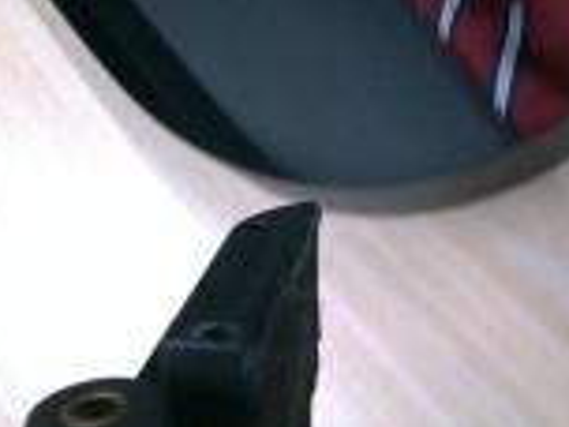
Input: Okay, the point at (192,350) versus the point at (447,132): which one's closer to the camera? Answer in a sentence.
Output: It looks like the point at (192,350) is nearer.
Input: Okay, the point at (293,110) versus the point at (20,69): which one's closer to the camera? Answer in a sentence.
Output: It looks like the point at (293,110) is nearer.
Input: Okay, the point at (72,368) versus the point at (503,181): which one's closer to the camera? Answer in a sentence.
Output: It looks like the point at (503,181) is nearer.
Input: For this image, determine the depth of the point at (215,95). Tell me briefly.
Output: Somewhere near 21.4 centimeters.
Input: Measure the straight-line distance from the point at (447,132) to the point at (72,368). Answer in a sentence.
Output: I get 10.9 centimeters.
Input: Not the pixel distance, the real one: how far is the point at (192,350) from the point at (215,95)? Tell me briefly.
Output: Roughly 14.8 centimeters.
